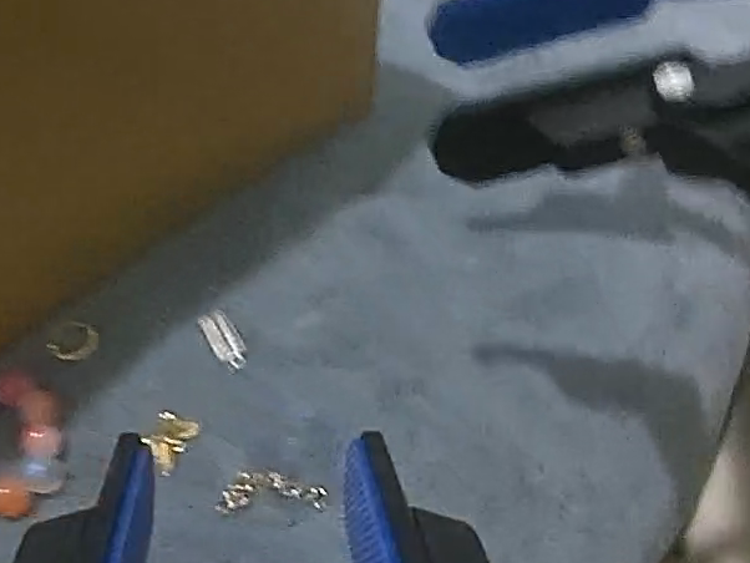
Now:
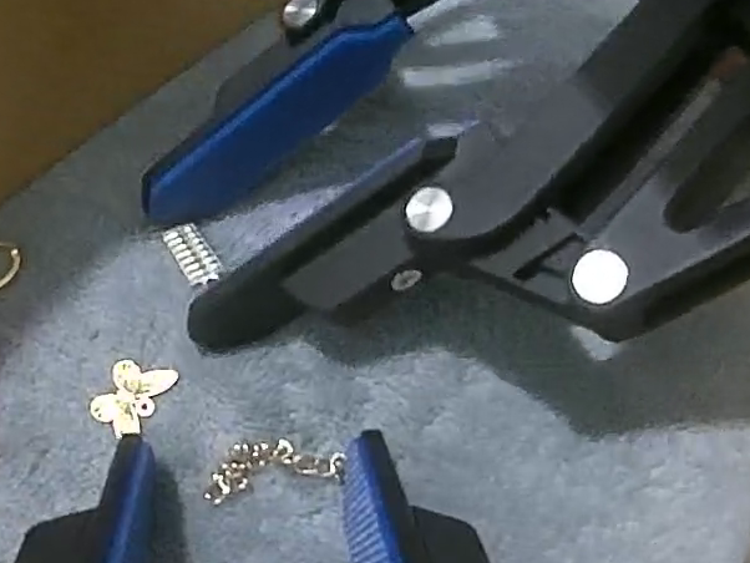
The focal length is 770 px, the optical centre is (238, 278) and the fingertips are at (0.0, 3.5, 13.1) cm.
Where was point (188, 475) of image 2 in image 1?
[202, 492]
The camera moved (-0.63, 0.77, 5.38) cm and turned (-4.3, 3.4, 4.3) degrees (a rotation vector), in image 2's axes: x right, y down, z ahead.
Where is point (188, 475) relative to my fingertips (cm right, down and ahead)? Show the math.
Same point in image 1: (202, 492)
Lens distortion: too large to triangulate
Depth by eye ≈ 11.8 cm
Right of the camera = (x - centre x) * depth / focal length = (188 - 238) * 11.8 / 770 = -0.8 cm
Down from the camera = (y - centre y) * depth / focal length = (475 - 278) * 11.8 / 770 = 3.0 cm
From the fingertips = (right, down, depth) - fingertips = (-0.8, 3.0, 11.8) - (0.0, 3.5, 13.1) = (-0.8, -0.5, -1.3) cm
Between the fingers? yes
